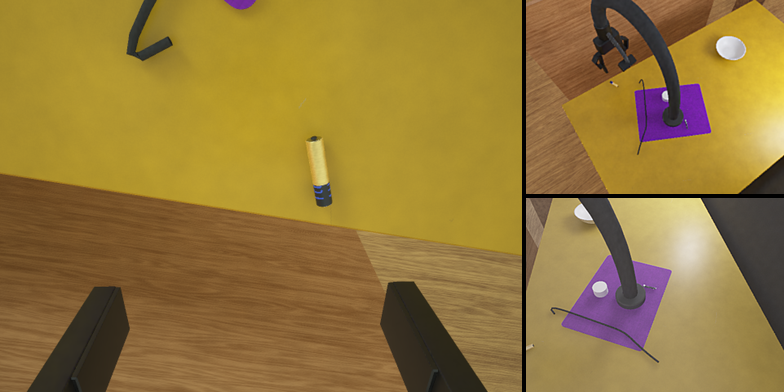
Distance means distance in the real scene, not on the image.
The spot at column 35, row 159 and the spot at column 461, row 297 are 123 cm apart.
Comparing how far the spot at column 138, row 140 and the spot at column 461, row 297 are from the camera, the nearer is the spot at column 138, row 140.
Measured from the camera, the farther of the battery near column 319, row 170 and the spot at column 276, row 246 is the spot at column 276, row 246.
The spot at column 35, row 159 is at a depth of 23 cm.
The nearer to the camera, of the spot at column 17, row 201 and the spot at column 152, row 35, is the spot at column 152, row 35.
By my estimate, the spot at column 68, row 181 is 24 cm from the camera.
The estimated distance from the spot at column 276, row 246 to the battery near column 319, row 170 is 55 cm.
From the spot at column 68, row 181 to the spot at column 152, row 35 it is 11 cm.
